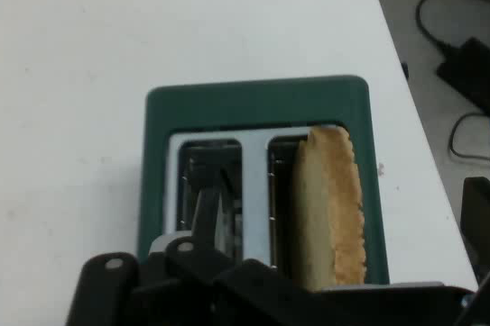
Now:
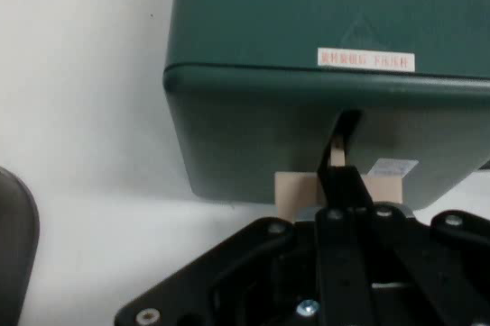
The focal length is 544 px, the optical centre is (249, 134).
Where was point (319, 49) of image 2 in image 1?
out of view
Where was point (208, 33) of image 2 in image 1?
out of view
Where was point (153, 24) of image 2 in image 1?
hidden
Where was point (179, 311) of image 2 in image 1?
on the gripper
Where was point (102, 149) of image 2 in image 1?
out of view
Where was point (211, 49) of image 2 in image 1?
out of view
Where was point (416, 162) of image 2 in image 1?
out of view
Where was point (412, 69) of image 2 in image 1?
out of view
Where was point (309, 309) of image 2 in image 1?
out of view
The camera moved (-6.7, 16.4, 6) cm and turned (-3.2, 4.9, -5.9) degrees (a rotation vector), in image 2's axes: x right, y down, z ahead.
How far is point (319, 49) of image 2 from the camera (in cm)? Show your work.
In image 1: out of view, so can't triangulate
Depth by eye: about 17.3 cm
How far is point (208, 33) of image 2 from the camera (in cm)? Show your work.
In image 1: out of view, so can't triangulate
Depth by eye: about 17.6 cm
